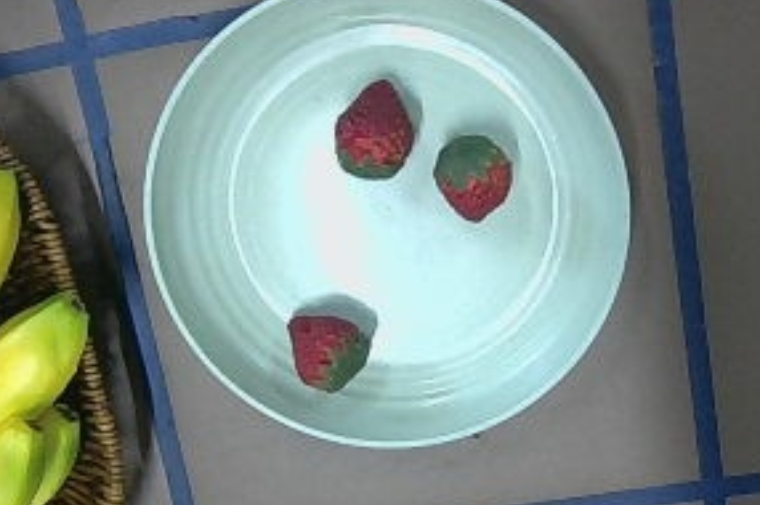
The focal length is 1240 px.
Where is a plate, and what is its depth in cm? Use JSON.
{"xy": [482, 312], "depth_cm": 53.4}
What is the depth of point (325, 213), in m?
0.527
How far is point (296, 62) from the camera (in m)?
0.507
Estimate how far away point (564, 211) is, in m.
0.516
